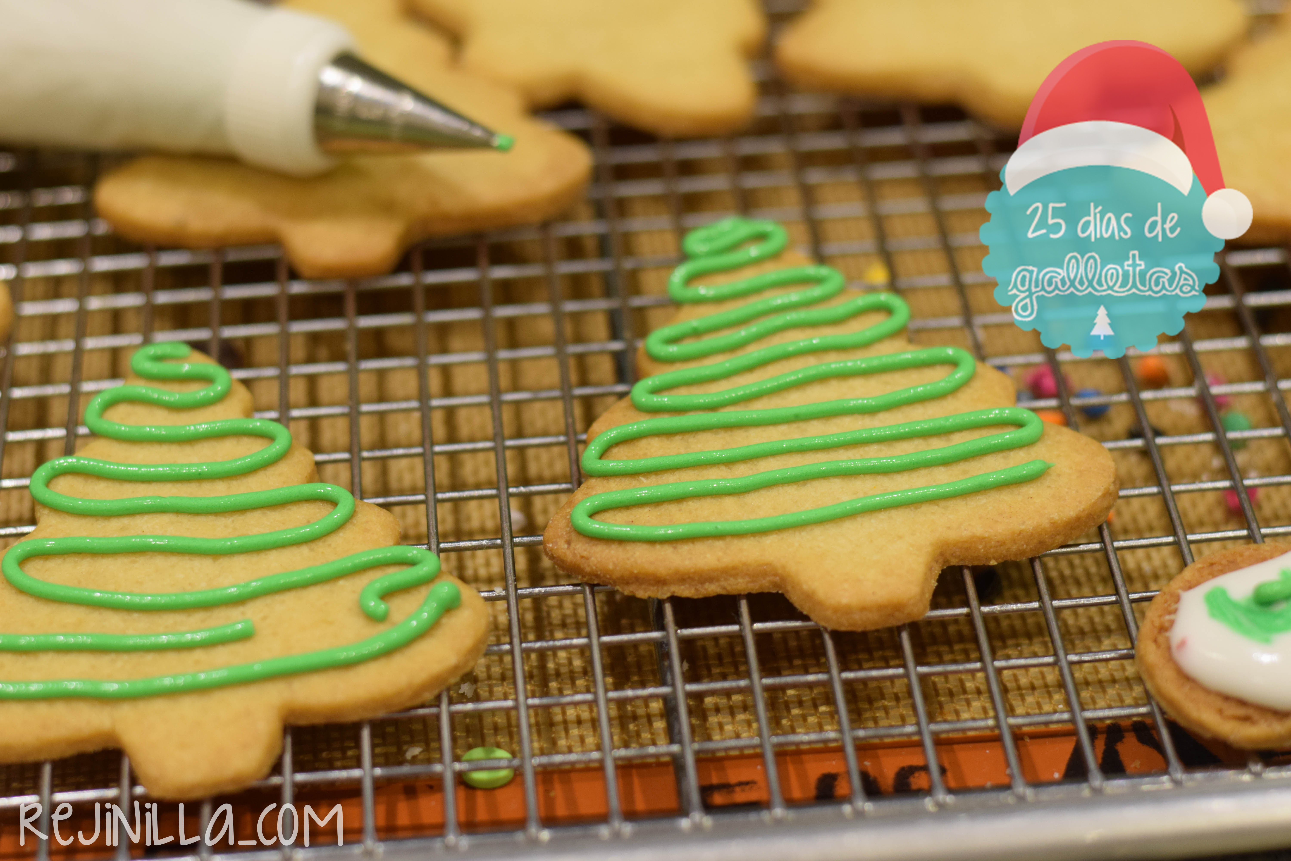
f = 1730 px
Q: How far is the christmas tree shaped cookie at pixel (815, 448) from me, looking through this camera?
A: 23.1 cm
